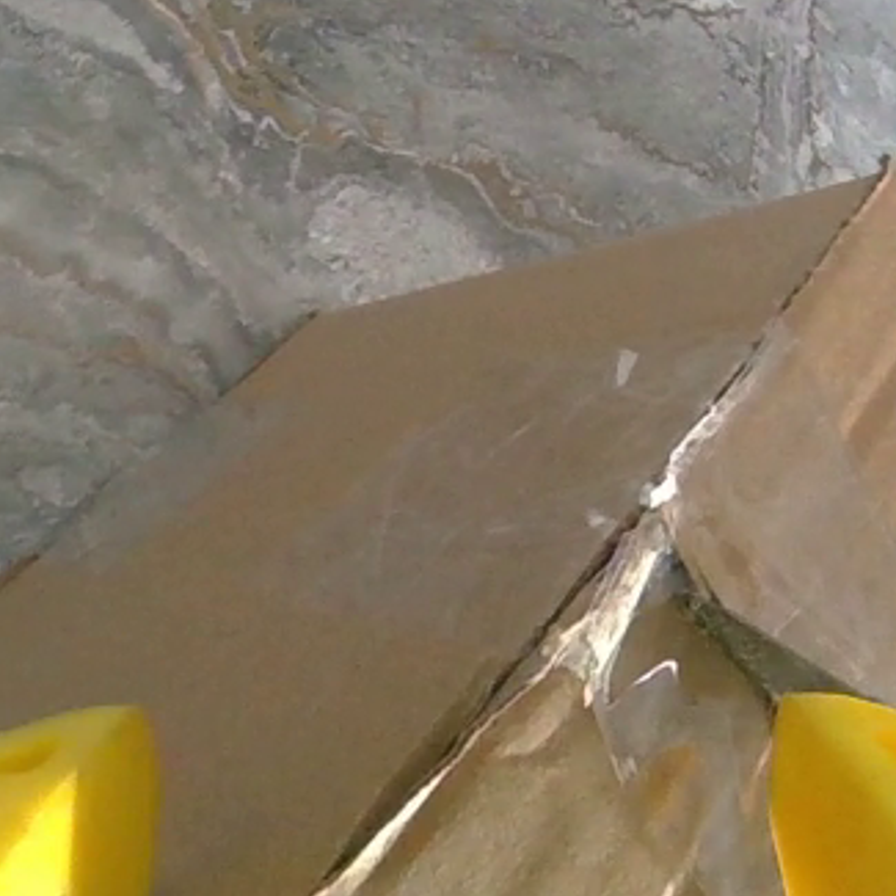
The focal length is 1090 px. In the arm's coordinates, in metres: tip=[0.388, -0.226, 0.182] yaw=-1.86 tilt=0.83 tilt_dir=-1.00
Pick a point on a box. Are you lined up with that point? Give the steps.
Box: pixel (403, 599)
Spot straight below the gripper: (458, 758)
Gap right in the picture ≈ 0.007 m (measured parallel to the ground, though from here the point appears left of the landing spot)
Gap up in the picture ≈ 0.011 m
Picture right, in the arm's axes = (cos(yaw), sin(yaw)) = (cos(-1.86), sin(-1.86)) = (-0.285, -0.958)
Picture up, in the arm's axes = (-sin(yaw), cos(yaw)) = (0.958, -0.285)
Move = gap right · picture right + gap up · picture up = 0.007 · (-0.285, -0.958) + 0.011 · (0.958, -0.285) = (0.009, -0.010) m
Target = tip + move = (0.388, -0.226) + (0.009, -0.010) = (0.397, -0.236) m
Length of the move = √(0.009² + (-0.010)²) = 0.013 m
Lined up (within 0.02 m)? 0.013 < 0.02, so yes
